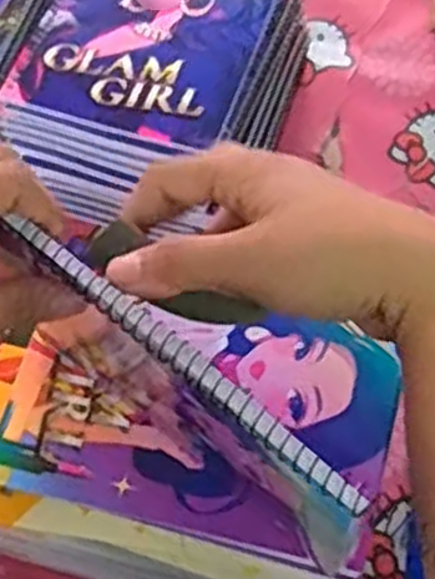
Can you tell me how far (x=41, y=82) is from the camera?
59.9 cm

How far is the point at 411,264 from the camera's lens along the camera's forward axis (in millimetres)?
323

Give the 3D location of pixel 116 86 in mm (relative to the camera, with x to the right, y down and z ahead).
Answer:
(-65, -132, 595)

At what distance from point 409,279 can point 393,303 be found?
11 mm

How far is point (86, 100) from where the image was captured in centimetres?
59.4

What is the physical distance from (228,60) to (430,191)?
193mm

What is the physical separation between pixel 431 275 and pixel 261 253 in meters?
0.06

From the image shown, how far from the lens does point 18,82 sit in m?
0.60

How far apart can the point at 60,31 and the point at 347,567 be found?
0.40m

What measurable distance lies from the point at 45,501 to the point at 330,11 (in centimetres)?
49.7

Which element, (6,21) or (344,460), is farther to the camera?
(6,21)

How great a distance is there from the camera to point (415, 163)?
69.8 cm

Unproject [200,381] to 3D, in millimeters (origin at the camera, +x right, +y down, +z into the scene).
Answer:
(-9, 48, 467)

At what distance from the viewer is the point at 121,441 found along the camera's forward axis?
0.47 m

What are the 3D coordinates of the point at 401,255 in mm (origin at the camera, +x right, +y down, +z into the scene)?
(66, -12, 323)

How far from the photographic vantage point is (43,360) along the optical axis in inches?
19.37

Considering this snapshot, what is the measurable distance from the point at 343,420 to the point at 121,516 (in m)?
0.12

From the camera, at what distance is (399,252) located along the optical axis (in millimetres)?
324

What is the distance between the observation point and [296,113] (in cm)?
73.2

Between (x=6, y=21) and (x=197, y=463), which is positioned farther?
(x=6, y=21)
